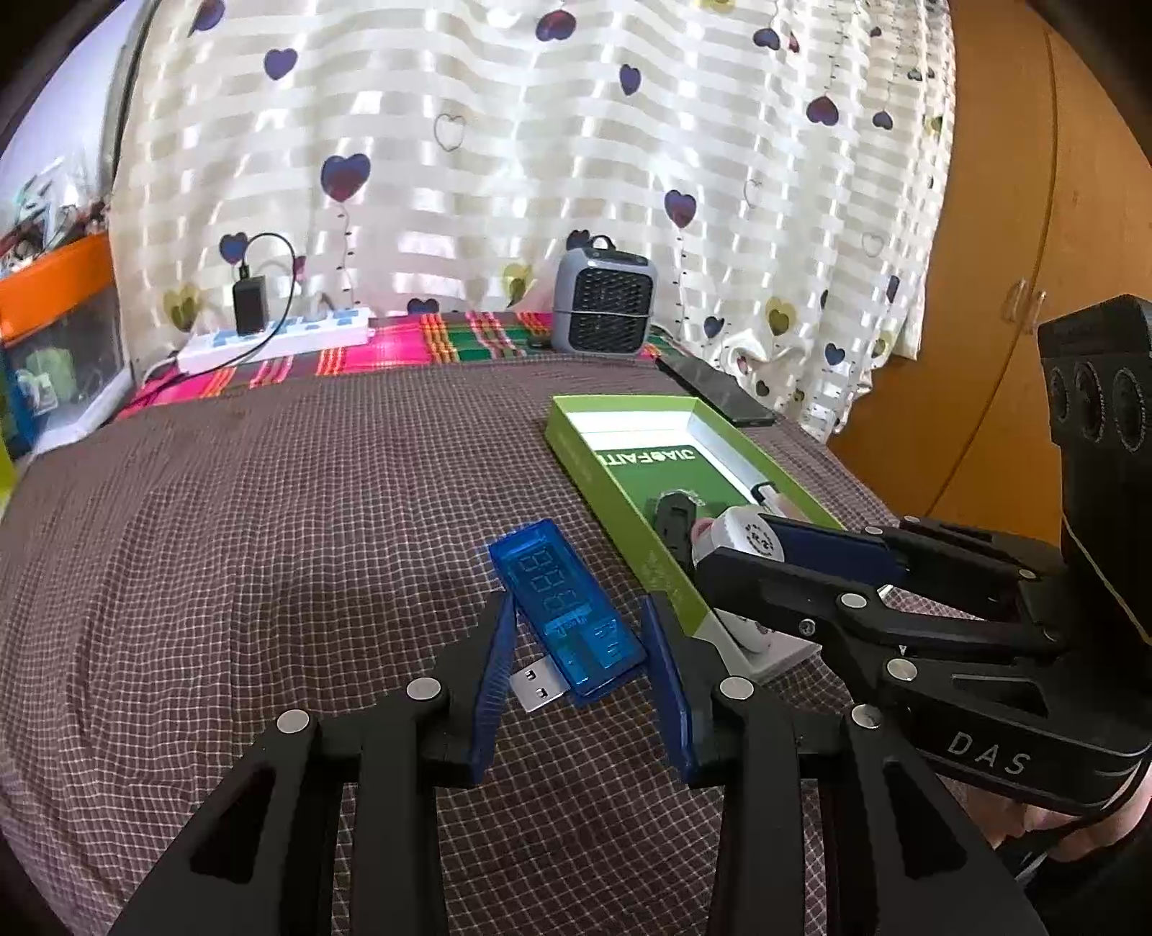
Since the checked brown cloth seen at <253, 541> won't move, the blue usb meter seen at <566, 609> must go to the left in the image to meet it.
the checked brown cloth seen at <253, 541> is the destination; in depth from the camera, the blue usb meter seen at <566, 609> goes farther
